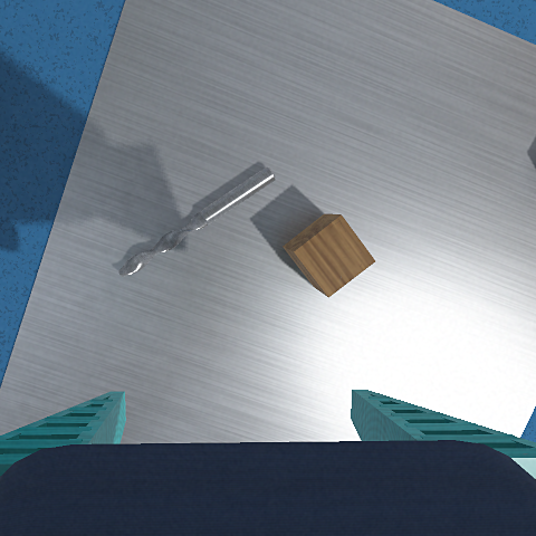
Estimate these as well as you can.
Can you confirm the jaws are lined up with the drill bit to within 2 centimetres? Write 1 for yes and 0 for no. 0
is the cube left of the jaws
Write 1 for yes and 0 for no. 0
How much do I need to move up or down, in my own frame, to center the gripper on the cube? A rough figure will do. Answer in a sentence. Looking through the wrist camera, the vertical separation between the gripper's forward line and the cube is 4 centimetres up.
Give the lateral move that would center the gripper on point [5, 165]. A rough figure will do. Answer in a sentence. Relative to the jaws, the side-to-side position of point [5, 165] is 11 centimetres left.
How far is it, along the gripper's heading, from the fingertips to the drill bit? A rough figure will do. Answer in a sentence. Moving straight along its axis, the tool tip reaches the level of the drill bit after 8 centimetres.
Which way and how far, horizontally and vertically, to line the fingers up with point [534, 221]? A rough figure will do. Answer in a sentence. In the wrist camera view, aligning the jaws with point [534, 221] takes a move of 15 centimetres right and 5 centimetres up.
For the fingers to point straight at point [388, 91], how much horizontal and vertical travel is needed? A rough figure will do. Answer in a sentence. Pointing the fingers straight at point [388, 91] calls for a shift of 8 centimetres right and 11 centimetres up.
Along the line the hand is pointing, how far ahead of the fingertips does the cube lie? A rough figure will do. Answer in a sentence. In the pointing direction, the distance still to close between the jaws and the cube is 6 centimetres.
